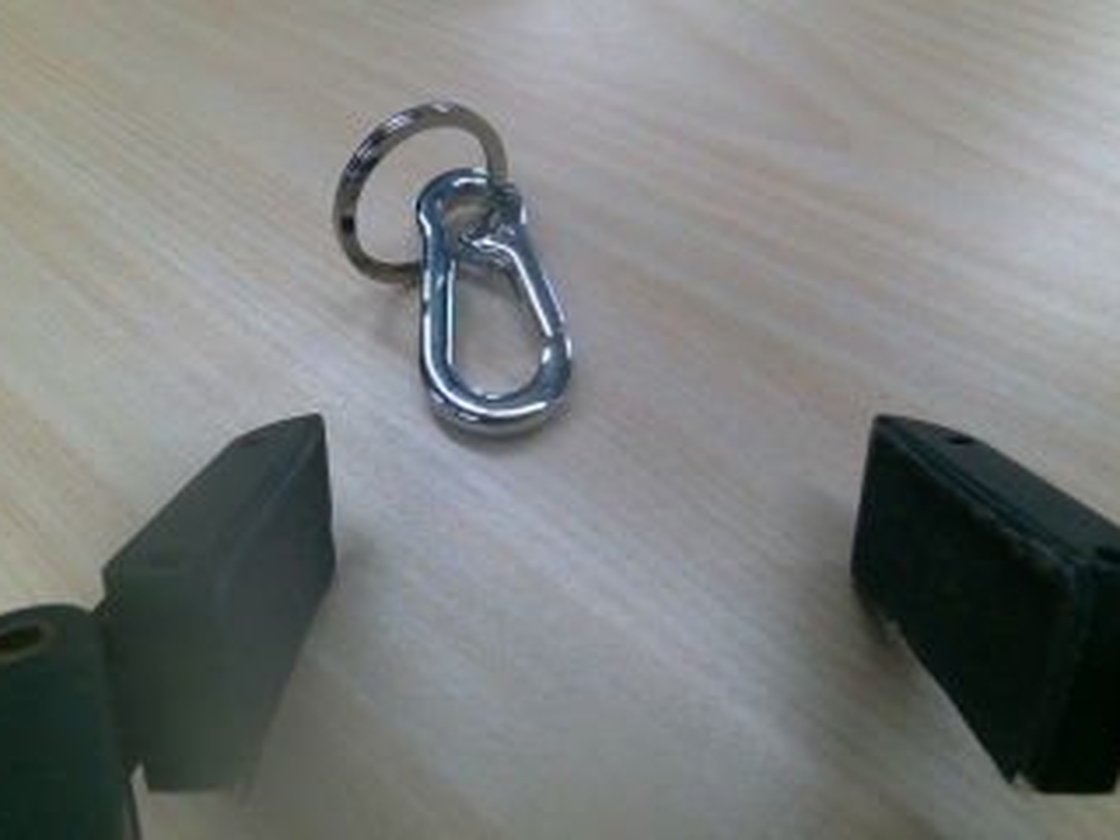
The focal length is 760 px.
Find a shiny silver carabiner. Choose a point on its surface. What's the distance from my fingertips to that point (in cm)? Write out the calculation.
Where the fingertips would meet: pixel (587, 463), depth ≈ 11.2 cm
Shiny silver carabiner: pixel (495, 243), depth ≈ 12.8 cm
Forward = object depth - fingertip depth = 12.8 - 11.2 = 1.6 cm
Right of the fingertips ≈ -1.4 cm
Down from the fingertips ≈ -3.6 cm
Total distance = √(forward² + right² + down²) = √(1.6² + (-1.4)² + (-3.6)²) = 4.2 cm
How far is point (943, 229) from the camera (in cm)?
13.6
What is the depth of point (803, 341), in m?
0.125
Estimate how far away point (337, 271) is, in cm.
13.3
